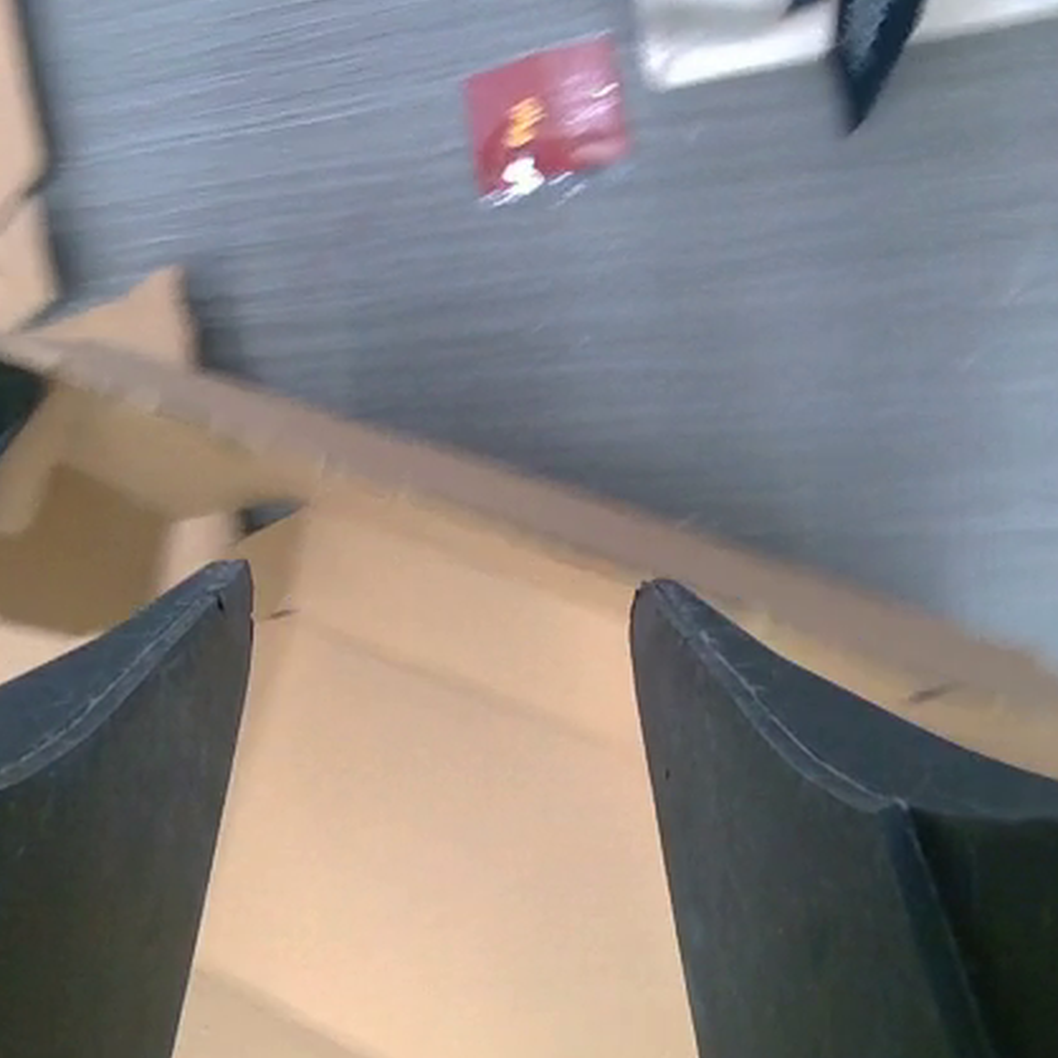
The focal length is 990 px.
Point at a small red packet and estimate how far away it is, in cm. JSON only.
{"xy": [545, 112], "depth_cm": 44.8}
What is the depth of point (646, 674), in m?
0.143
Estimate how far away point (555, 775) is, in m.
0.436
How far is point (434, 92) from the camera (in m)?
0.467
